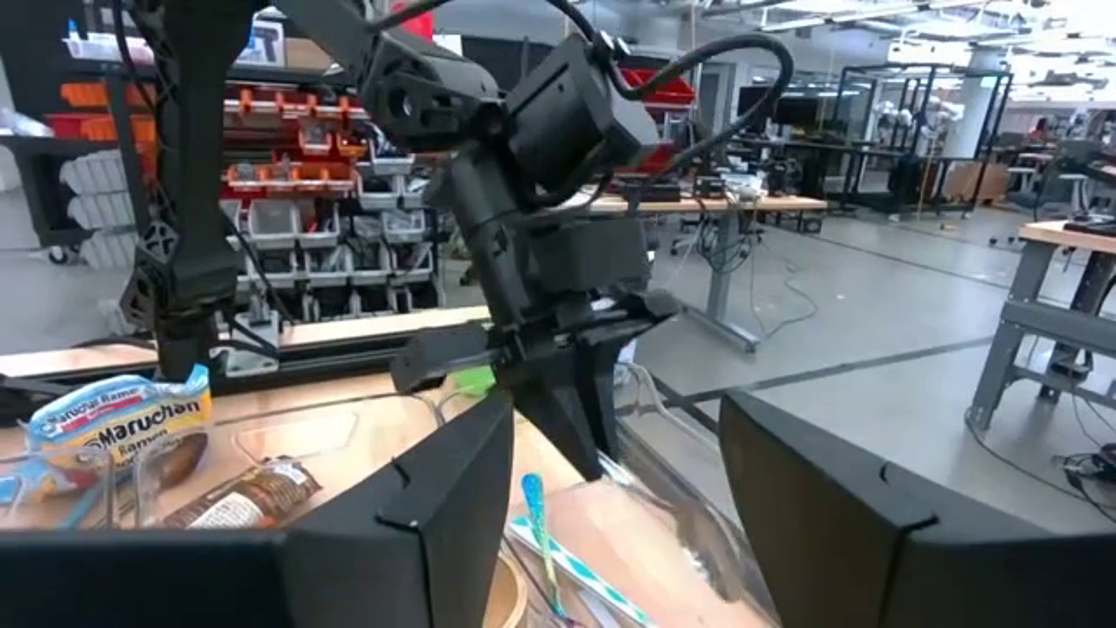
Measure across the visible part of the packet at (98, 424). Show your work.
Real size ≈ 7.3 cm
Opposite edges: (84, 386), (118, 475)
Apparent size = √((118 - 84)² + (475 - 386)²) = 95 px
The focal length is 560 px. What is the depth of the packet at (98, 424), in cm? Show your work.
Depth = focal length · real size / apparent size = 560 · 7.3 / 95 = 43.0 cm
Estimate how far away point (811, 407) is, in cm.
233.8
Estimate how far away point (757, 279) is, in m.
4.07
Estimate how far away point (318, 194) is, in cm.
205.7
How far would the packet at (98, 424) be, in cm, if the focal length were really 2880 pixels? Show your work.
Depth = focal length · real size / apparent size = 2880 · 7.3 / 95 = 221.3 cm
